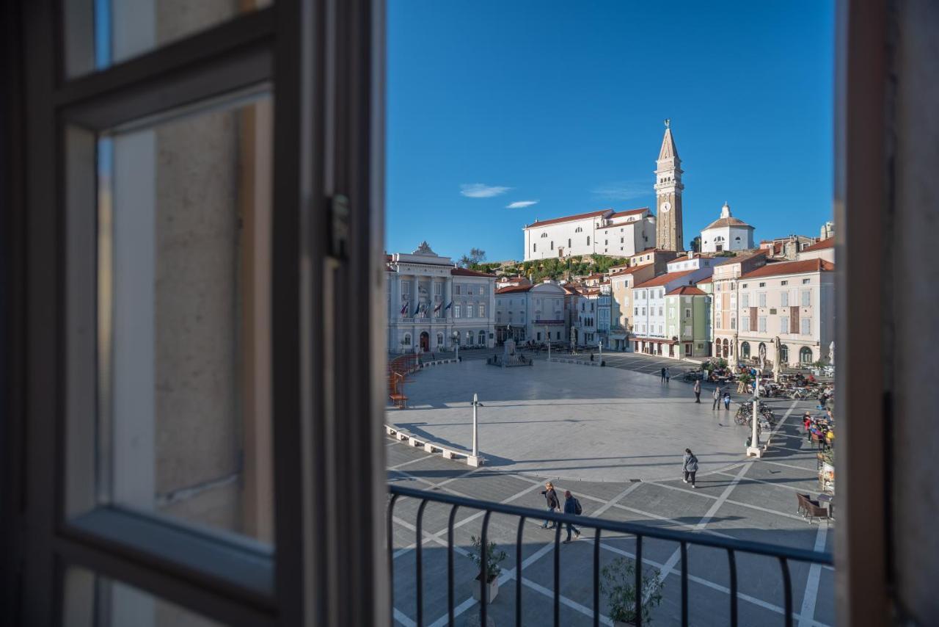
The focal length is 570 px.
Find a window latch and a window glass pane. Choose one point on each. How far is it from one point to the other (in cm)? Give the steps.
Window latch: pixel (339, 225), depth ≈ 66.7 cm
Window glass pane: pixel (183, 319), depth ≈ 70.1 cm
Offset in the image plane ≈ 23.0 cm
Depth offset = 70.1 - 66.7 = 3.4 cm
Distance = √(offset in the image plane² + depth offset²) = √(23.0² + 3.4²) = 23.2 cm
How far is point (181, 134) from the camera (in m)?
0.70
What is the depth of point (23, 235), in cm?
69.1
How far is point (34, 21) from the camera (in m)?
0.69
